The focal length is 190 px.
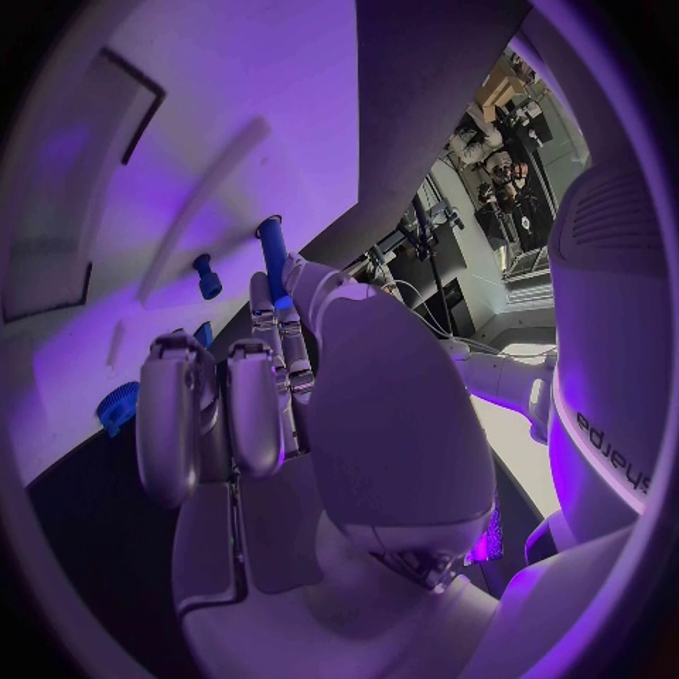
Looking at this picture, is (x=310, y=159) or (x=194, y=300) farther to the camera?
(x=194, y=300)

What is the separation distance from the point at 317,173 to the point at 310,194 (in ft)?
0.057

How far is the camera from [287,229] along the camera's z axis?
146 millimetres

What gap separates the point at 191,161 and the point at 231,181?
0.021 metres

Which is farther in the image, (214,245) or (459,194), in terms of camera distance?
(459,194)

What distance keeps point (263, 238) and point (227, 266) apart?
3.5 centimetres

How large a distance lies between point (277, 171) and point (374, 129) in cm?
8.2

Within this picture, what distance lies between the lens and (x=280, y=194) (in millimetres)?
102

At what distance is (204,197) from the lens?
0.063 meters

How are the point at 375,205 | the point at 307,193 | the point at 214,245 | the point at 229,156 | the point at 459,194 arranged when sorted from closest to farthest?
1. the point at 229,156
2. the point at 214,245
3. the point at 307,193
4. the point at 375,205
5. the point at 459,194

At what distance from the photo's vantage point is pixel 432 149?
17.9 cm

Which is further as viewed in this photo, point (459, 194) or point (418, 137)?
point (459, 194)

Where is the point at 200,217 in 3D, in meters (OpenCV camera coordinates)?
(-0.062, -0.046, 0.069)

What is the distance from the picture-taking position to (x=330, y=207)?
168 mm

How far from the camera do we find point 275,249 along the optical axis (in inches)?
4.55

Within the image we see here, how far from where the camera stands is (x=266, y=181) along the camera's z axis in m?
0.084

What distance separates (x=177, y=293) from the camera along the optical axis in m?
0.102

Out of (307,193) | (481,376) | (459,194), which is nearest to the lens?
(307,193)

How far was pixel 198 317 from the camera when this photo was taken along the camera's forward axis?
6.05 inches

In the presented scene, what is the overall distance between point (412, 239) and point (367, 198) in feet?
2.028

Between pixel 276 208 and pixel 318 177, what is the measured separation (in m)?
0.035

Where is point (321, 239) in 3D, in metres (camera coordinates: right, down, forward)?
(-0.017, -0.110, 0.249)

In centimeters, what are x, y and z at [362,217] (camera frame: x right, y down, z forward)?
(4.5, -15.4, 27.6)
